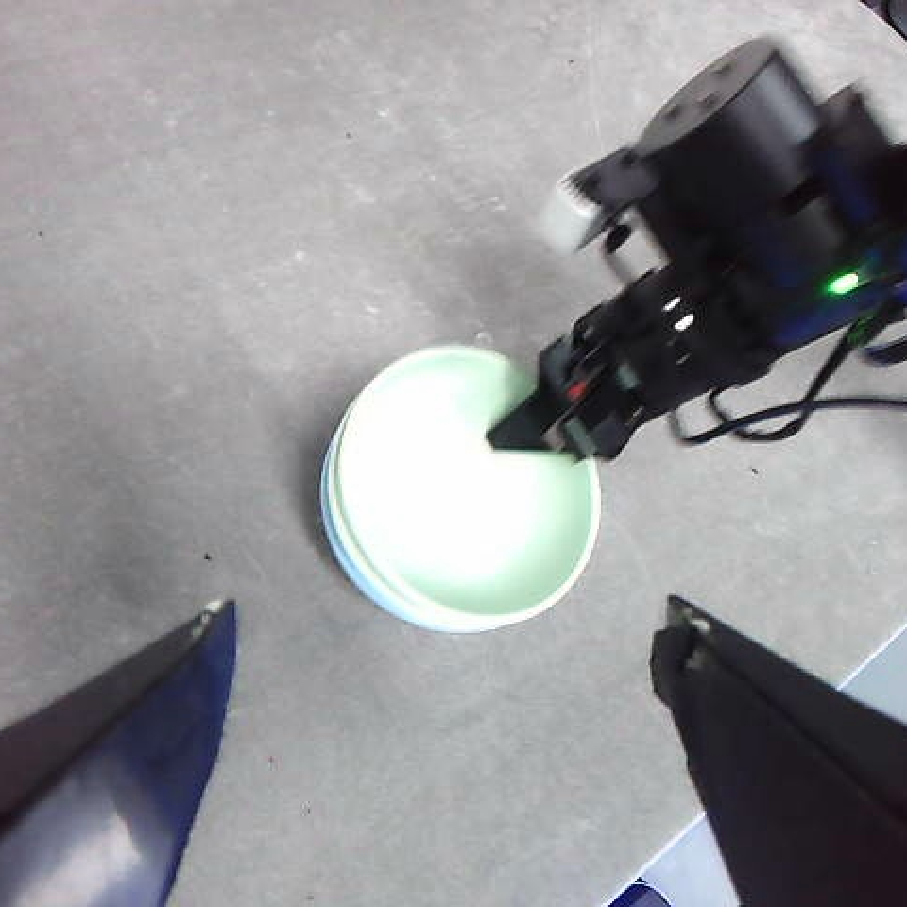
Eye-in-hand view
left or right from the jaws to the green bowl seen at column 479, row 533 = Right.
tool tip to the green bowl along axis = 31.0 cm.
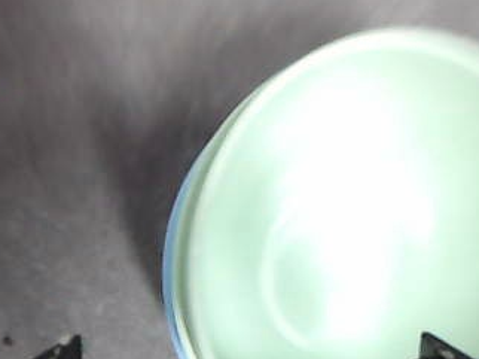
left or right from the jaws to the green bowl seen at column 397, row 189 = Right.
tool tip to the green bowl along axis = 14.1 cm.
